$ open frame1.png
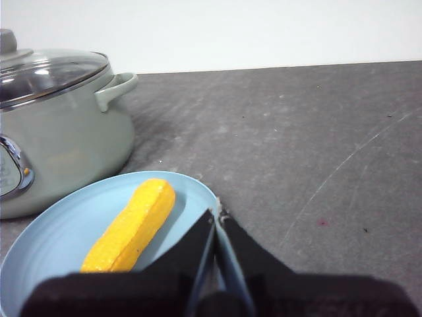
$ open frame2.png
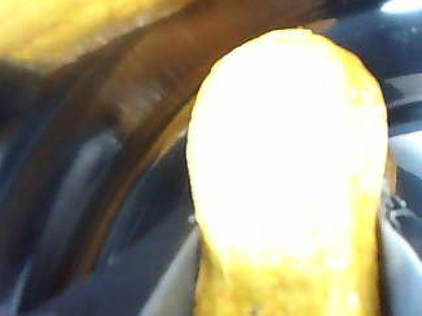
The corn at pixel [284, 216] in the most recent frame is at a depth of 0.10 metres.
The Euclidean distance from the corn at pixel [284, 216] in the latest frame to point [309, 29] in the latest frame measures 0.06 metres.
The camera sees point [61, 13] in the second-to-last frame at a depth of 0.82 metres.
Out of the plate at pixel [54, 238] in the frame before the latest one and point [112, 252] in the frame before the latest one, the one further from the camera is the plate at pixel [54, 238] in the frame before the latest one.
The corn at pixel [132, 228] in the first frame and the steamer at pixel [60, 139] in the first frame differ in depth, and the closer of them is the corn.
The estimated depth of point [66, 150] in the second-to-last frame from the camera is 0.32 metres.
